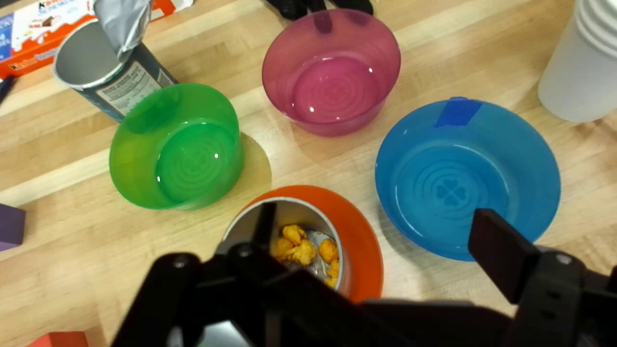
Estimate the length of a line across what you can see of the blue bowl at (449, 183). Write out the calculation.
Real span ≈ 12.6 cm
Opposite edges: (381, 206), (550, 149)
Span in pixels = √((550 − 381)² + (206 − 149)²) = 178 px
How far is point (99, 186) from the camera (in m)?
0.36
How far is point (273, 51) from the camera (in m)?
0.33
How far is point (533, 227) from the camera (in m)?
0.25
